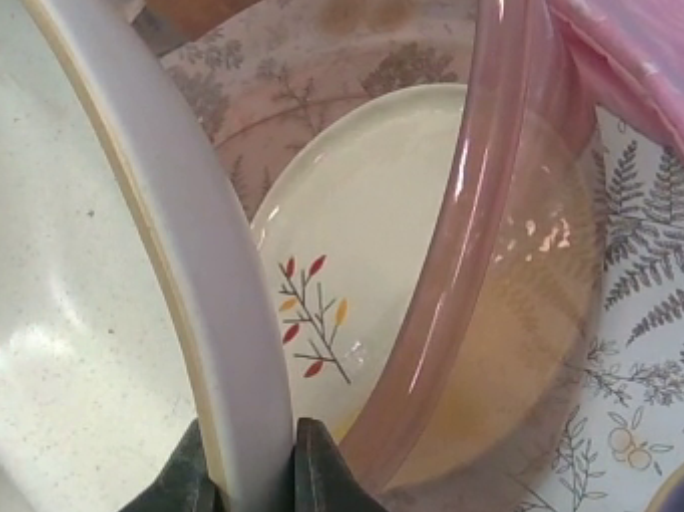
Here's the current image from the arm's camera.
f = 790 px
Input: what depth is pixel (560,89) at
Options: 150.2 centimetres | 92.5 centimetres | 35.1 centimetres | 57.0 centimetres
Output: 35.1 centimetres
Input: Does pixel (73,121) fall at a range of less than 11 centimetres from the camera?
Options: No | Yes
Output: No
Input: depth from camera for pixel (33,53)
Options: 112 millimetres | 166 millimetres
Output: 166 millimetres
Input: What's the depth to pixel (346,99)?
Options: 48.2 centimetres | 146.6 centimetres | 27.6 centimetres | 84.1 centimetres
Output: 48.2 centimetres
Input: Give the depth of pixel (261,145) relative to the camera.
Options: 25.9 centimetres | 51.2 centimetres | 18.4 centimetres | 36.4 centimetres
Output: 51.2 centimetres
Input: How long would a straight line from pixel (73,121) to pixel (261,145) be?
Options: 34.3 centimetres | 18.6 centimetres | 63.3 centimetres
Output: 34.3 centimetres
